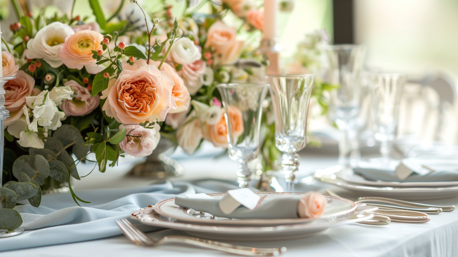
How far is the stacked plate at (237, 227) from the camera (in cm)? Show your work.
Edge pixels: (135, 219), (373, 215)
Physical size: about 26.8 cm
Apparent size = sqrt((373 - 135)^2 + (219 - 215)^2) = 238 px
Focal length: about 980 px
Distance = focal length * physical size / apparent size = 980 * 26.8 / 238 = 110.4 cm
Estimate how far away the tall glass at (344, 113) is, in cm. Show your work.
Edge pixels: (344, 44), (344, 165)
Physical size: about 19.4 cm
Apparent size = 165 - 44 = 121 px
Distance = focal length * physical size / apparent size = 980 * 19.4 / 121 = 157.1 cm
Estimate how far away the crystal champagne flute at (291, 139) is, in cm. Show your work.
Edge pixels: (291, 74), (291, 190)
Physical size: about 15.0 cm
Apparent size = 190 - 74 = 116 px
Distance = focal length * physical size / apparent size = 980 * 15.0 / 116 = 126.7 cm
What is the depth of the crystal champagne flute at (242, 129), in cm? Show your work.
Edge pixels: (242, 84), (242, 187)
Physical size: about 13.4 cm
Apparent size = 187 - 84 = 103 px
Distance = focal length * physical size / apparent size = 980 * 13.4 / 103 = 127.5 cm
